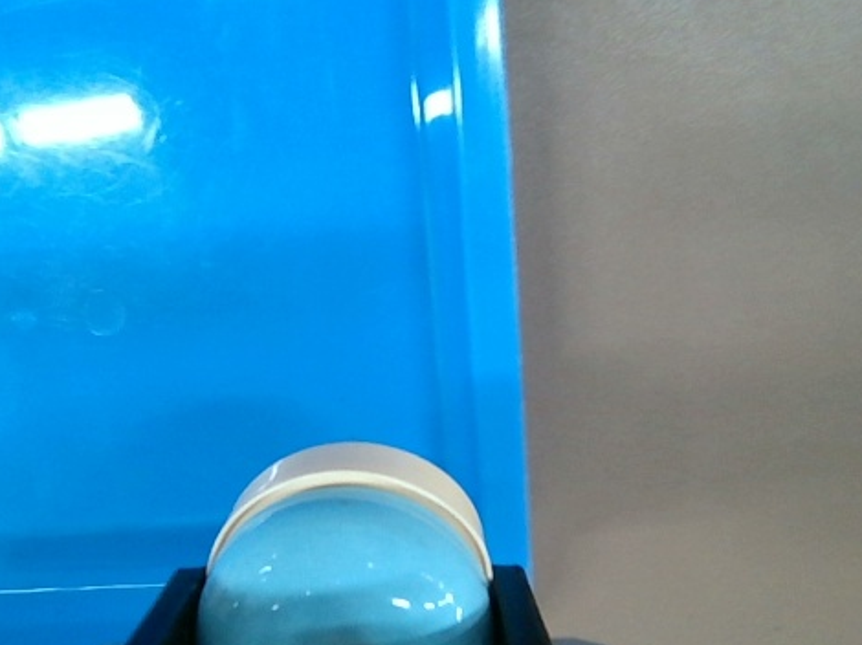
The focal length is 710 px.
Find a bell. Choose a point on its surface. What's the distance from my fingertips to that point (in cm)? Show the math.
Where the fingertips would meet: at (348, 596), depth ~ 16.4 cm
Bell: at (345, 618), depth ~ 11.8 cm
Forward = object depth - fingertip depth = 11.8 - 16.4 = -4.6 cm
Right of the fingertips ~ 0.3 cm
Down from the fingertips ~ -1.3 cm
Straight-line distance = sqrt(forward**2 + right**2 + down**2) = sqrt((-4.6)**2 + 0.3**2 + (-1.3)**2) = 4.8 cm
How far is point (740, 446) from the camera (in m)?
0.24
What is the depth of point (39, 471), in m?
0.26
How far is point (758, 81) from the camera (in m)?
0.21
